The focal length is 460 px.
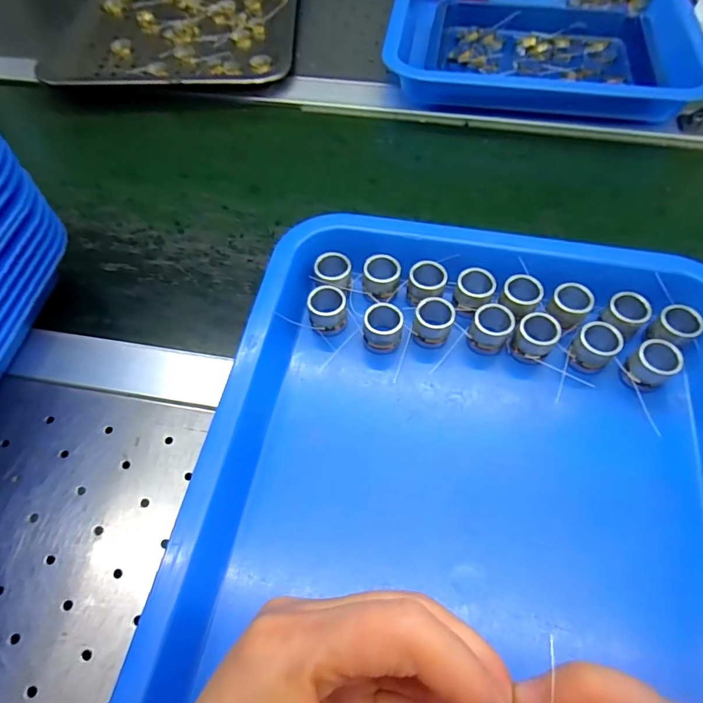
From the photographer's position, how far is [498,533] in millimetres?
242

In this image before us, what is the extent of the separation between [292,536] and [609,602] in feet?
0.552

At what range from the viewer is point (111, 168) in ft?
1.427

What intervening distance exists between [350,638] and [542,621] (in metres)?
0.156

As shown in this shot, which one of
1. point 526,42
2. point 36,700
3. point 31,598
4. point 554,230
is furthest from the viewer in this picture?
point 526,42

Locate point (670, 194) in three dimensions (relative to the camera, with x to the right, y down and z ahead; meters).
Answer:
(0.268, -0.128, 0.414)

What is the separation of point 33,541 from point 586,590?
30.0cm

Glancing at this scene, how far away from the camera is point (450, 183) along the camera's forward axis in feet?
1.376

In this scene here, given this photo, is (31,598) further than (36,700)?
Yes

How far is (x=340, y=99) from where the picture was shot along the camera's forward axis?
496 mm

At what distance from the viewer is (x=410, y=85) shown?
1.557 feet

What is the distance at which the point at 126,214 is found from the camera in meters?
0.398

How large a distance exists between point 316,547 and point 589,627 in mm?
144

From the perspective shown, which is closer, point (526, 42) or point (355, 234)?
point (355, 234)

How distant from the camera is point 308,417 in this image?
28.2 centimetres

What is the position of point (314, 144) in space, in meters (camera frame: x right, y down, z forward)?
(-0.035, -0.185, 0.449)

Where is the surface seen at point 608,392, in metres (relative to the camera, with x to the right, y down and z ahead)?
(0.159, 0.028, 0.288)

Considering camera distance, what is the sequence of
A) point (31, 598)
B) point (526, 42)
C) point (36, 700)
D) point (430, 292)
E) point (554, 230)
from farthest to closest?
1. point (526, 42)
2. point (554, 230)
3. point (430, 292)
4. point (31, 598)
5. point (36, 700)

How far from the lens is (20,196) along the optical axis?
286 millimetres

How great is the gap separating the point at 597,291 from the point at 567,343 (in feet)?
0.127

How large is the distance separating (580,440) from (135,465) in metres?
0.267

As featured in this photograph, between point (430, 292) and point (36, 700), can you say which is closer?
point (36, 700)

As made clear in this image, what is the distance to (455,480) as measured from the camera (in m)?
0.259
